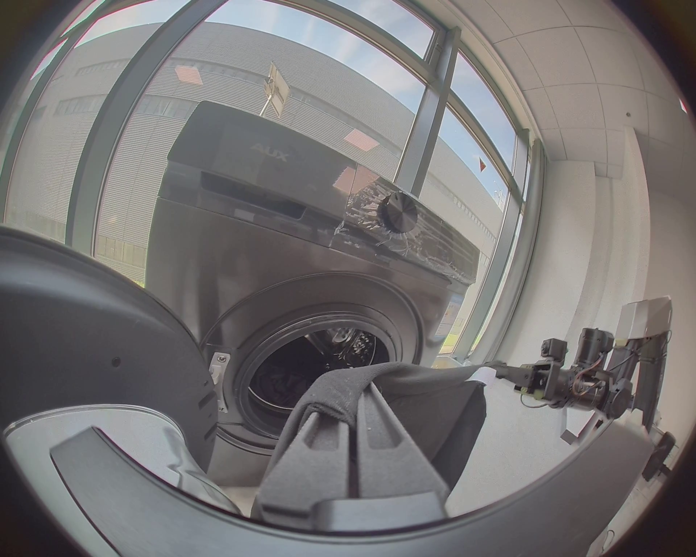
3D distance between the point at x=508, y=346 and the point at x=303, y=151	2587 millimeters
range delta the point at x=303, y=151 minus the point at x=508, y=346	-1491 millimeters
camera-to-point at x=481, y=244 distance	1518 millimeters
